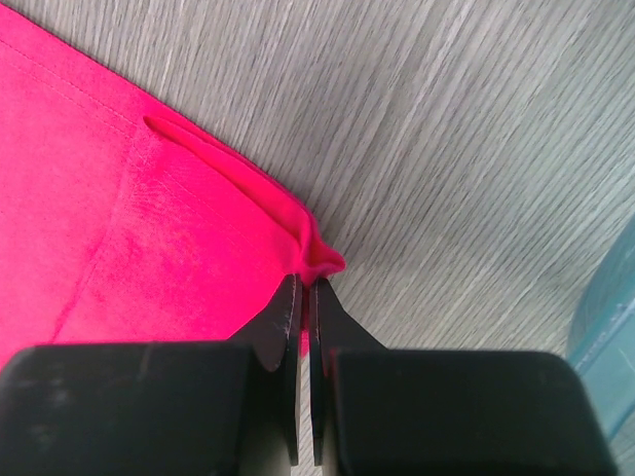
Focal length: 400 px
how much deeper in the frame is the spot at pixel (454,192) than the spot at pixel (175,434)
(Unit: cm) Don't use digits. Eleven centimetres.
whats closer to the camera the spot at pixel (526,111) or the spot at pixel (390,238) The spot at pixel (526,111).
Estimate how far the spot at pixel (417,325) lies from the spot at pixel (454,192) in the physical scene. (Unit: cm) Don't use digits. Five centimetres.
